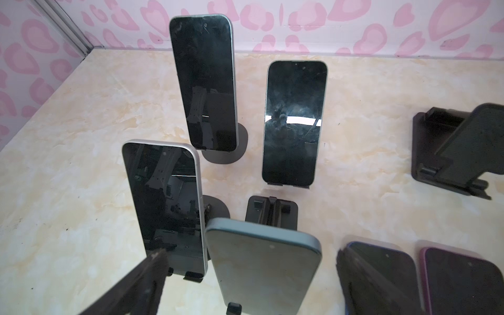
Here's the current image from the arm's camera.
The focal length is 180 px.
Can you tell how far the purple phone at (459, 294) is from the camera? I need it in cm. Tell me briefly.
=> Roughly 18 cm.
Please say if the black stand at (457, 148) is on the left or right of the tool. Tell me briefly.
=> Confirmed: right.
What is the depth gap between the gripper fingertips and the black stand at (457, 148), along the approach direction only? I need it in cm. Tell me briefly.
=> About 12 cm, forward only.
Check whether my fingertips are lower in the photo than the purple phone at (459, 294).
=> No.
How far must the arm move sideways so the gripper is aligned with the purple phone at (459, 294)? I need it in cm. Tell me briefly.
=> Close to 22 cm right.
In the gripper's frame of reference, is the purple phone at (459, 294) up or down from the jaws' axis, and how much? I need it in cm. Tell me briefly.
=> Should be 12 cm down.
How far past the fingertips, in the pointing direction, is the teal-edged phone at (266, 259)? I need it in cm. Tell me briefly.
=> 1 cm forward.
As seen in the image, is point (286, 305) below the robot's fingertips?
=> Yes.
